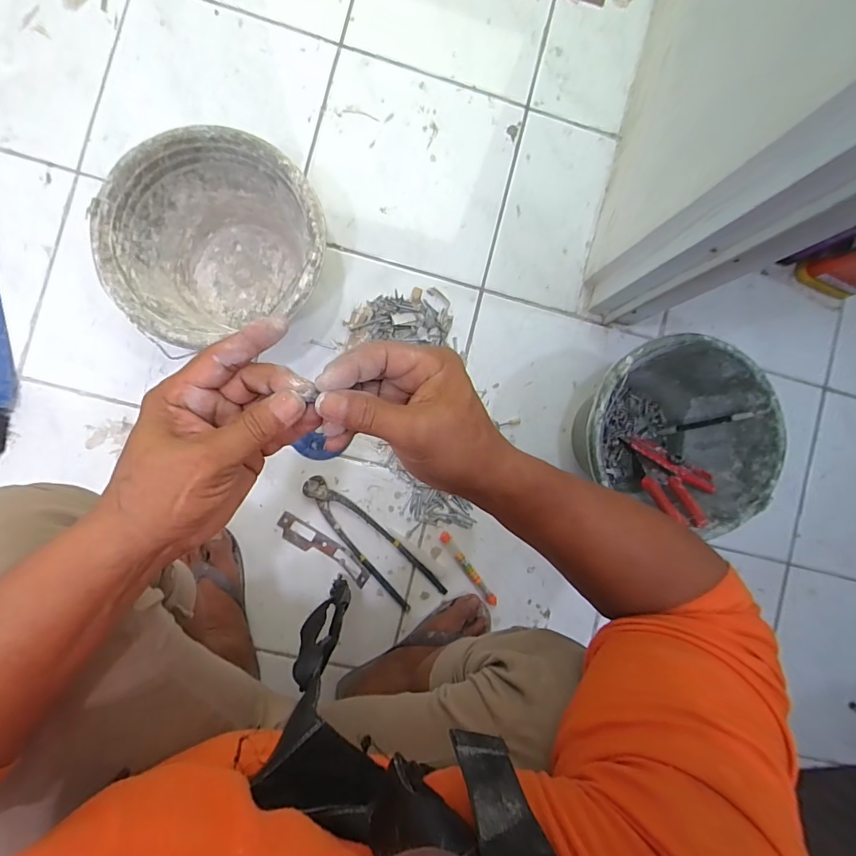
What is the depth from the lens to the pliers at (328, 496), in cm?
67.3
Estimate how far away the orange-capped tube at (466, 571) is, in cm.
67.9
